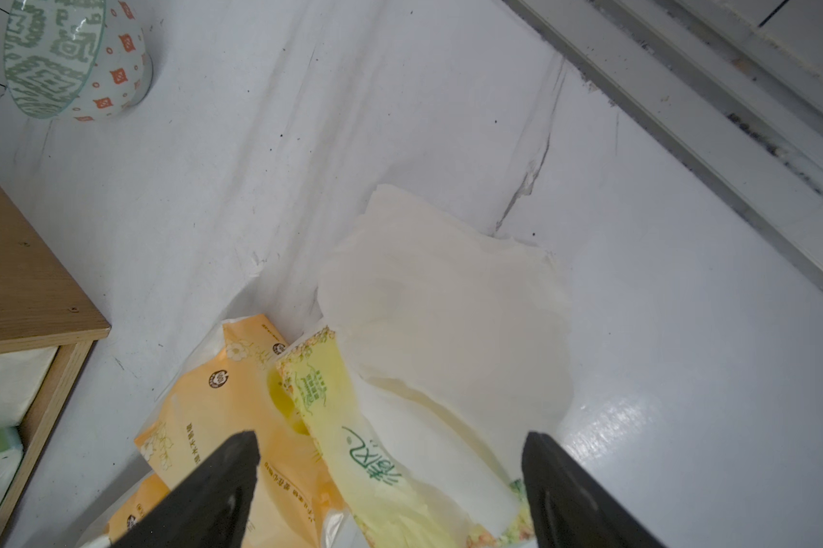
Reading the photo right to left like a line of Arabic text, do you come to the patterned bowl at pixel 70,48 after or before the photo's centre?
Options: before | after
after
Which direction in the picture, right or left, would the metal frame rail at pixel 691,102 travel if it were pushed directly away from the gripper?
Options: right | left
right
